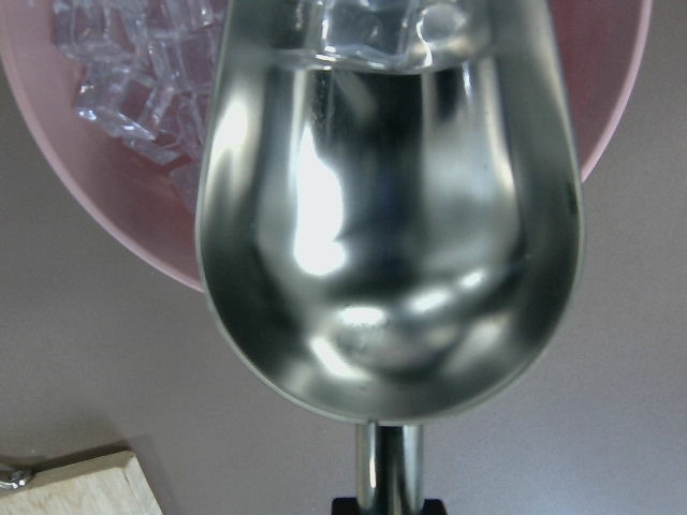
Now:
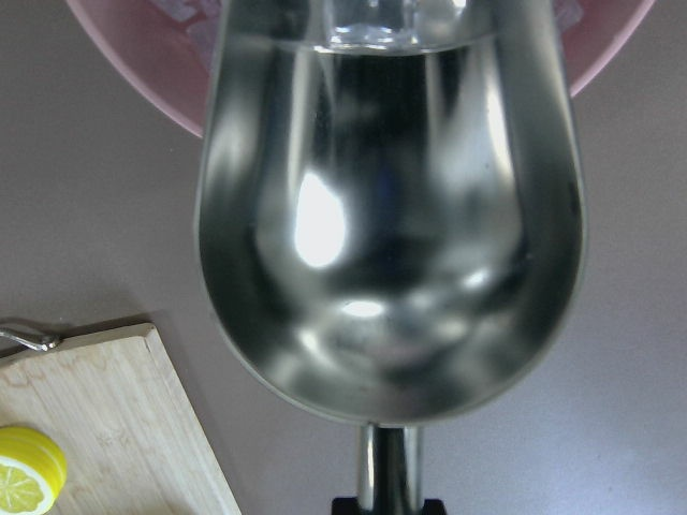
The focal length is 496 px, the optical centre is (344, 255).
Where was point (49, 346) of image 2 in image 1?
[20, 483]
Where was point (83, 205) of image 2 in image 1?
[60, 332]
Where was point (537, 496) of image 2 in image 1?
out of view
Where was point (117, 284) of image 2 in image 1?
[94, 411]
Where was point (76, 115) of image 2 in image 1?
[56, 244]
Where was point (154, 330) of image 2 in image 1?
[133, 459]
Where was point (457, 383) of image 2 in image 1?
moved
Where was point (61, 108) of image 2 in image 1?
[41, 239]
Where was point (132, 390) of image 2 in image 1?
out of view
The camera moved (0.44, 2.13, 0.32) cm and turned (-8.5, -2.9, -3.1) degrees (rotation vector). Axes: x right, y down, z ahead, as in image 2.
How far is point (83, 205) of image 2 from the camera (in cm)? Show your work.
In image 1: (60, 332)
Lens distortion: small
Without the rotation = (60, 332) rotated by (8.5, 2.9, 3.1) degrees = (93, 243)
Disparity in y = 243 - 205 = 38 px
Pixels from centre = 243 - 255 = -12 px
Depth = (focal length * move down - pixels from centre * move ahead) / disparity = (496 * 2.13 - (-12) * 0.32) / 38 = (1056.48 - (-3.84)) / 38 = 1060.32 / 38 = 27.9 cm
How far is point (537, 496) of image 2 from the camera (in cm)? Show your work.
In image 1: out of view, so can't triangulate
Depth by eye: about 36.4 cm
